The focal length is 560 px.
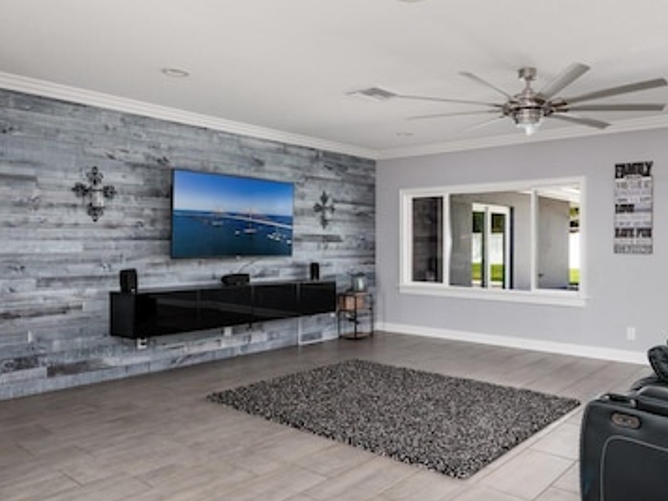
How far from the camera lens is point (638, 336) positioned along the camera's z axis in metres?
5.55

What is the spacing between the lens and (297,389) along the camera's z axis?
4.91 metres

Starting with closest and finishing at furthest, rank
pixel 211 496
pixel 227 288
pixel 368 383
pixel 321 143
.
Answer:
1. pixel 211 496
2. pixel 368 383
3. pixel 227 288
4. pixel 321 143

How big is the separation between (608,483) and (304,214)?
17.6 ft

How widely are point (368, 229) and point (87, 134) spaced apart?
3895mm

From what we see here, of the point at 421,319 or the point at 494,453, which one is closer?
the point at 494,453

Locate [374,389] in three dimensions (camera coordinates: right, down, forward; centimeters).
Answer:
(37, 119, 481)

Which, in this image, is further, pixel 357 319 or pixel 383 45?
pixel 357 319

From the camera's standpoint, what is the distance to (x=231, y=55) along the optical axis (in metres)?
4.08

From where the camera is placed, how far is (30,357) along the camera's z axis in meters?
5.09

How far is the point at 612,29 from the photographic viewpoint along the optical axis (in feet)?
10.7

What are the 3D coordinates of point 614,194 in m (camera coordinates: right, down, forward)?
(3.04, -0.61, 5.72)

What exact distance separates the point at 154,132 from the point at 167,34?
221cm

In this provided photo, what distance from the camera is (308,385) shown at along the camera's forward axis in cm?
501

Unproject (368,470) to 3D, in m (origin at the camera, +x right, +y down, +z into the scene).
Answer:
(0.21, 1.25, 3.19)

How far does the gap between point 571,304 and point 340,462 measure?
385cm

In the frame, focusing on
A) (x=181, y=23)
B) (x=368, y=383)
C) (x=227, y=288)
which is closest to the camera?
(x=181, y=23)

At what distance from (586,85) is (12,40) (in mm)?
4242

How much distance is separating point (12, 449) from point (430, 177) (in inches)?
214

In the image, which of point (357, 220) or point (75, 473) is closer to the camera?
point (75, 473)

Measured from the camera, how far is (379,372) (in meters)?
5.42

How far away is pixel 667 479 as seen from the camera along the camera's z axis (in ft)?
6.69

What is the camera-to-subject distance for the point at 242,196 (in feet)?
20.9
